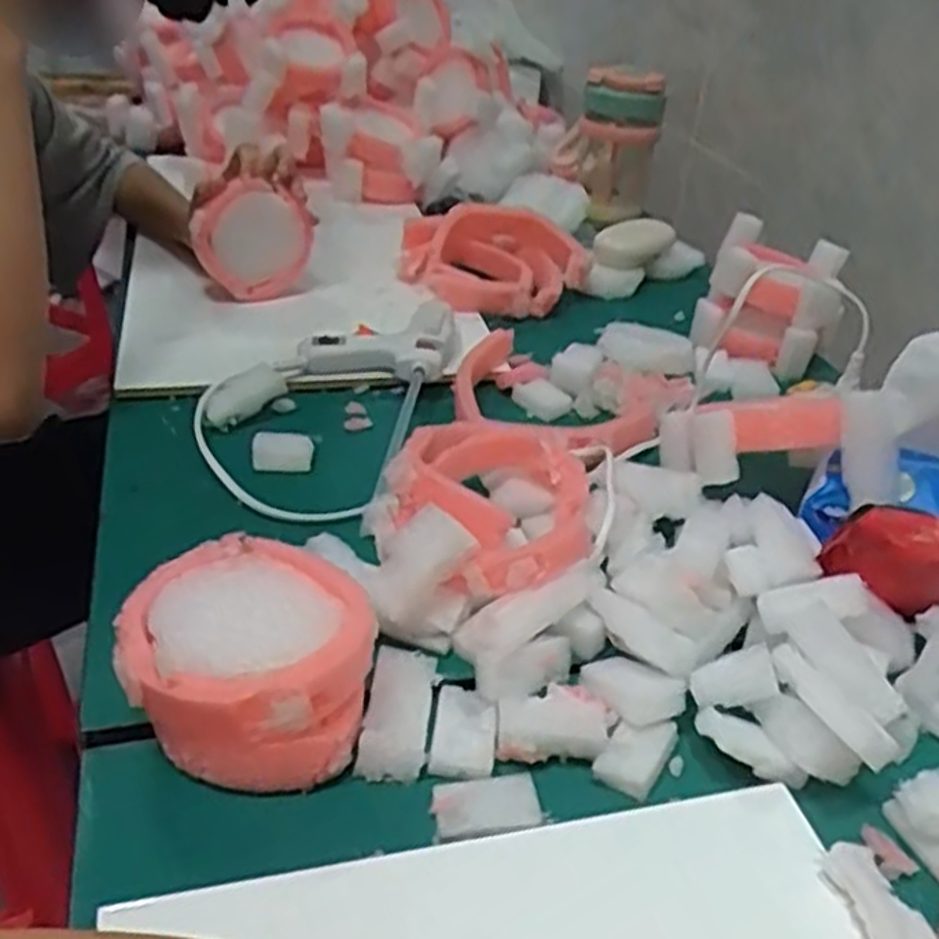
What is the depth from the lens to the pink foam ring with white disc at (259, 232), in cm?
81.0
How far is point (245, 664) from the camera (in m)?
0.414
